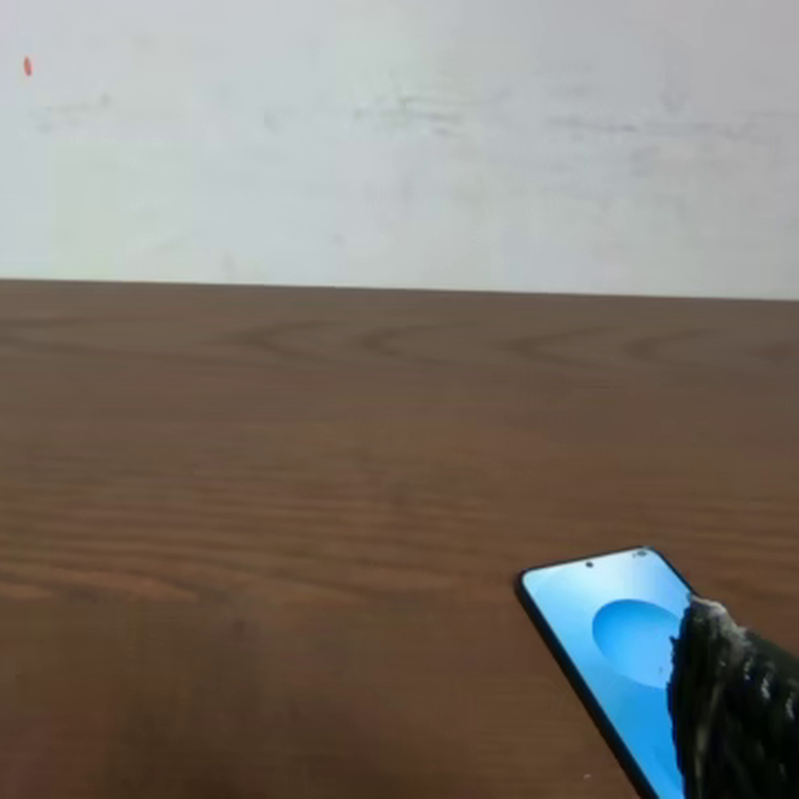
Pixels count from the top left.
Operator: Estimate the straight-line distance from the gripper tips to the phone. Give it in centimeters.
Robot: ~25.2 cm.
